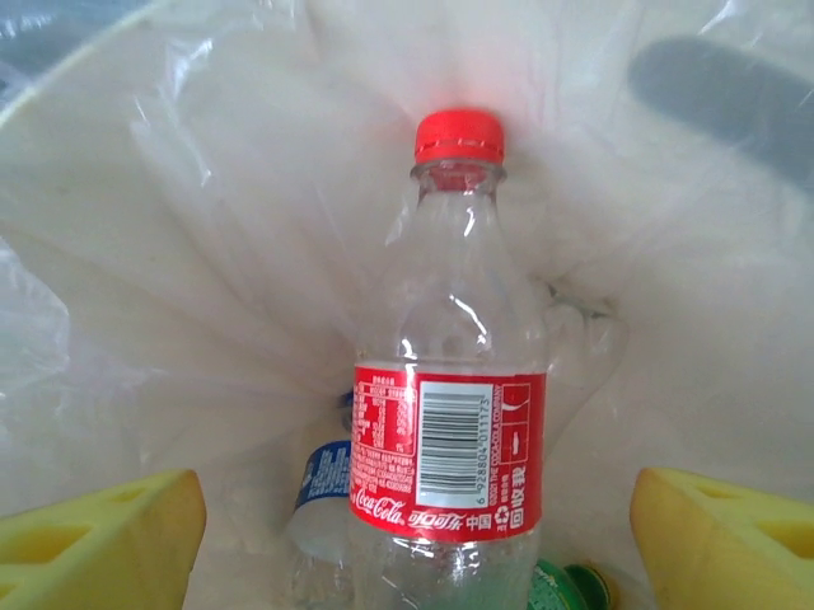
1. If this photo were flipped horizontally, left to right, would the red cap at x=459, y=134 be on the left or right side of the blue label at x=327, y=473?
left
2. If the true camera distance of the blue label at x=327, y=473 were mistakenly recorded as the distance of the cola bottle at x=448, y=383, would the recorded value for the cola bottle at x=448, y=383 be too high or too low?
too high
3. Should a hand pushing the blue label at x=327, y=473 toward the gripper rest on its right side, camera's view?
no
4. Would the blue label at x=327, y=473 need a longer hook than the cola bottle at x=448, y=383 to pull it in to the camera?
yes
